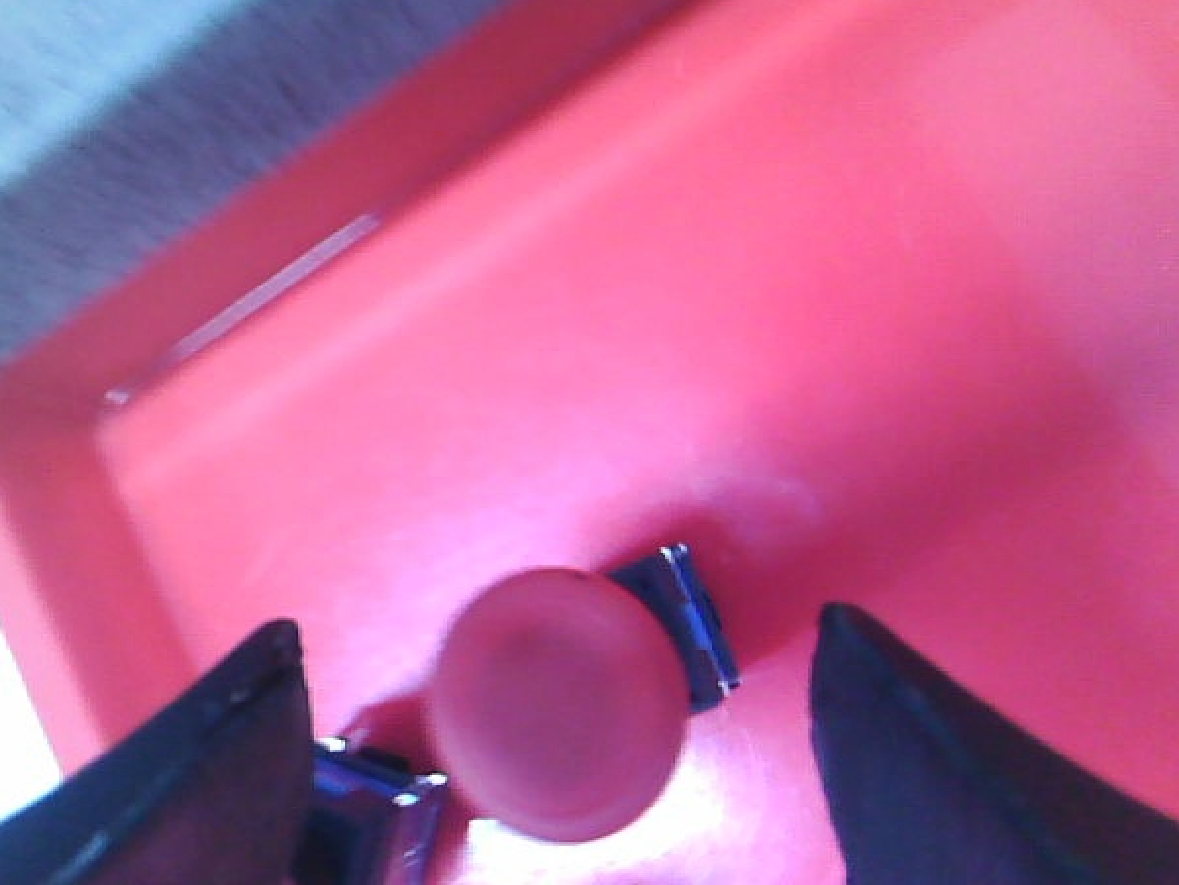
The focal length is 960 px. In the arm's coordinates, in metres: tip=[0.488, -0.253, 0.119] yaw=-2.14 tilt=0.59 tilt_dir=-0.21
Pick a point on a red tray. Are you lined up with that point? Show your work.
Red tray: pixel (815, 303)
Where the gripper would land: (604, 678)
Offset right in the image: about 0.033 m
Offset up in the image: about 0.072 m
Image right, in the arm's axes = (cos(yaw), sin(yaw)) = (cos(-2.14), sin(-2.14)) = (-0.539, -0.842)
Image up, in the arm's axes = (-sin(yaw), cos(yaw)) = (0.842, -0.539)
Move = offset right * image right + offset up * image up = 0.033 * (-0.539, -0.842) + 0.072 * (0.842, -0.539) = (0.043, -0.067) m
Goal = tip + move = (0.488, -0.253) + (0.043, -0.067) = (0.531, -0.320) m
Distance to move = sqrt(0.043^2 + (-0.067)^2) = 0.080 m
Lined up (within 0.02 m)? 0.080 >= 0.02, so no
